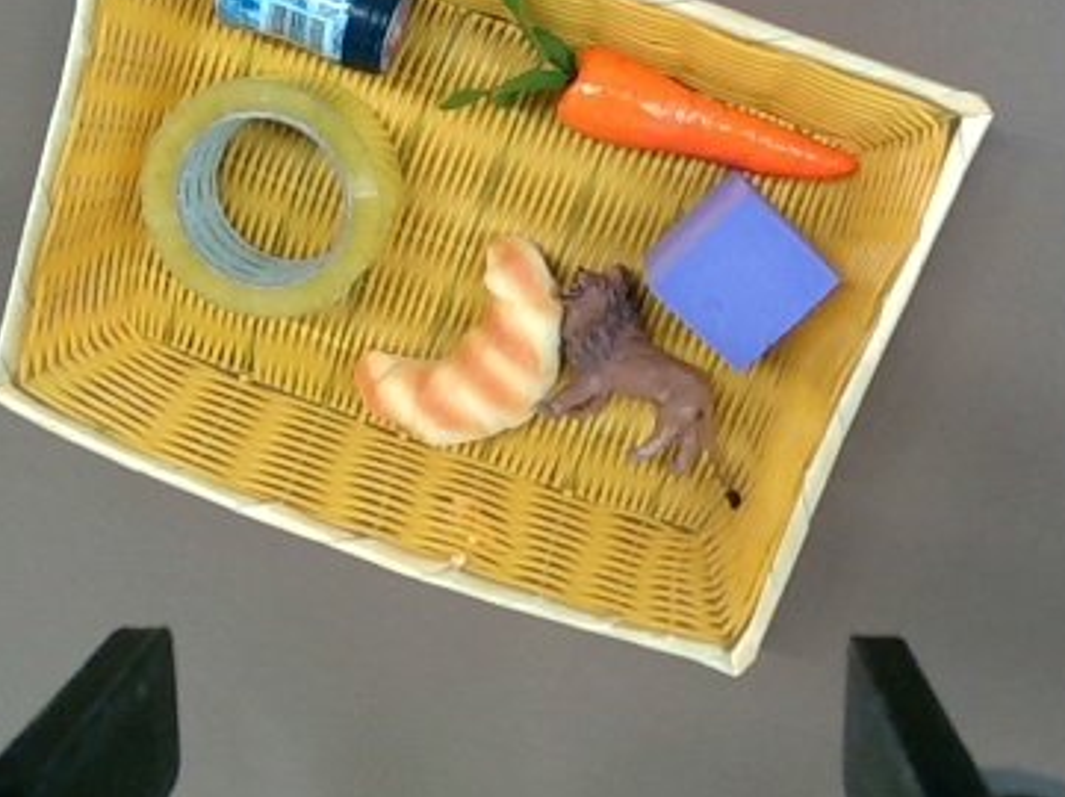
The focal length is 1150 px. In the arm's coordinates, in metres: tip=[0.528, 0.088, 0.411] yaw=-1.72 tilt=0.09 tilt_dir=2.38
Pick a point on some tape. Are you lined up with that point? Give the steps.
Tape: at (272, 193)
Going straight down, the gripper lands at: (611, 209)
Offset right in the picture ~ -0.171 m
Offset up in the picture ~ 0.009 m
Picture right, in the arm's axes = (cos(yaw), sin(yaw)) = (cos(-1.72), sin(-1.72)) = (-0.149, -0.989)
Picture up, in the arm's axes = (-sin(yaw), cos(yaw)) = (0.989, -0.149)
Move = offset right * picture right + offset up * picture up = -0.171 * (-0.149, -0.989) + 0.009 * (0.989, -0.149) = (0.034, 0.168) m
New position = tip + move = (0.528, 0.088) + (0.034, 0.168) = (0.562, 0.256) m
Length of the move = sqrt(0.034**2 + 0.168**2) = 0.171 m
Lined up (within 0.02 m)? 0.171 >= 0.02, so no
